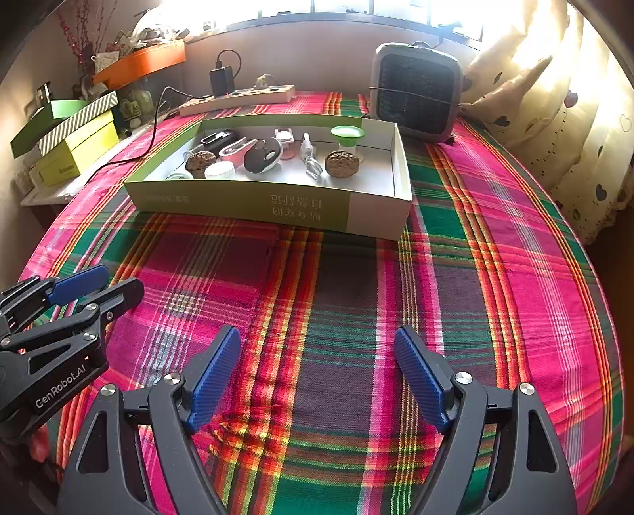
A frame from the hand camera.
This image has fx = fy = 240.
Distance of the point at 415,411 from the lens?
I'd estimate 9.5 centimetres.

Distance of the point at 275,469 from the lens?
I'd estimate 8.0 centimetres.

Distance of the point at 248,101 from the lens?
I'd estimate 38.9 centimetres.

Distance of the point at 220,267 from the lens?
I'd estimate 15.0 centimetres.

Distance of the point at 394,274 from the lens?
I'd estimate 14.4 centimetres.

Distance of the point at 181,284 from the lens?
I'd estimate 14.1 centimetres.

